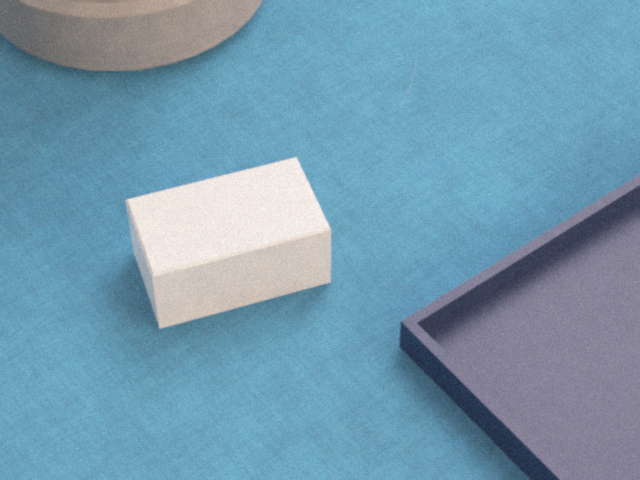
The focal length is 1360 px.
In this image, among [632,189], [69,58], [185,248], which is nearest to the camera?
[185,248]

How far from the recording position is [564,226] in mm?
472

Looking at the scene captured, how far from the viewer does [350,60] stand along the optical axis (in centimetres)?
55.1

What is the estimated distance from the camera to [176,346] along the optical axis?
0.456 metres

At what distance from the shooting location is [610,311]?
461 mm

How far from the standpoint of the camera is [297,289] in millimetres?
469

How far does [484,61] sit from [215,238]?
16.0cm

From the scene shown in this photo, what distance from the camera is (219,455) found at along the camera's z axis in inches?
16.82

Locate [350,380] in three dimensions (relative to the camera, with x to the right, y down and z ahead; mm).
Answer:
(10, 46, 446)

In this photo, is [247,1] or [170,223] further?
[247,1]

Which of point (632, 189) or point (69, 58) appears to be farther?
point (69, 58)

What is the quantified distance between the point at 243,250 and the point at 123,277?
0.176 feet

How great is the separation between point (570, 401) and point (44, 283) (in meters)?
0.184

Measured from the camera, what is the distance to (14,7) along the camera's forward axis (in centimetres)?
53.3

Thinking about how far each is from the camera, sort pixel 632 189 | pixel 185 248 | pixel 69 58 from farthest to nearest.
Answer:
1. pixel 69 58
2. pixel 632 189
3. pixel 185 248

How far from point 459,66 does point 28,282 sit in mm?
194

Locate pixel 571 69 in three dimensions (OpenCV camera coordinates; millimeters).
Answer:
(101, -68, 547)

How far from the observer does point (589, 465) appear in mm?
421

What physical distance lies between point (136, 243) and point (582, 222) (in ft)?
0.508

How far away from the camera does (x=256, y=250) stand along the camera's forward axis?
0.447 meters

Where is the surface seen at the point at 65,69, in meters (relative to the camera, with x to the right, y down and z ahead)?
(-0.102, -0.069, 0.548)

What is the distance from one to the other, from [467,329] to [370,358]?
0.112 ft
